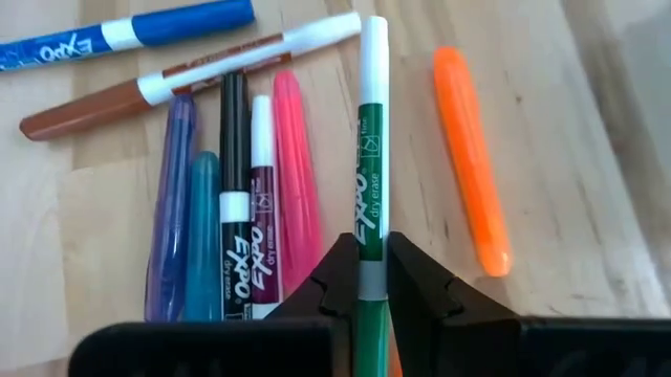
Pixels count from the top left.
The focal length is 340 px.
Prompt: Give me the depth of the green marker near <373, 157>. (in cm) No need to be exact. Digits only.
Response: 10

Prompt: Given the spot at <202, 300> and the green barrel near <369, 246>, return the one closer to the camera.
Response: green barrel near <369, 246>

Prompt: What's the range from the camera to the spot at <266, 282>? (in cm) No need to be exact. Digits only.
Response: 12

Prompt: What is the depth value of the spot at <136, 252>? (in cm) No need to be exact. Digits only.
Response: 13

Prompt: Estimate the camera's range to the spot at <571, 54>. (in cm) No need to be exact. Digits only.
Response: 14

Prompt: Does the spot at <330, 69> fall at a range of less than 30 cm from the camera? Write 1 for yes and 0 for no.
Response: 1

